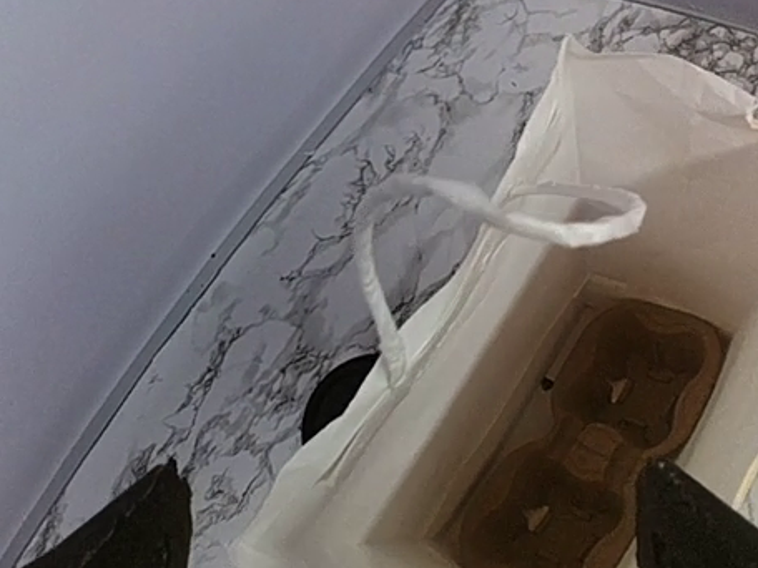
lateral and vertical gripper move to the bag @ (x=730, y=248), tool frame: 15.8 cm to the right, then 3.2 cm down
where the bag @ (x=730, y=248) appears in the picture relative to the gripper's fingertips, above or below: above
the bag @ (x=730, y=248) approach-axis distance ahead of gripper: 15.2 cm
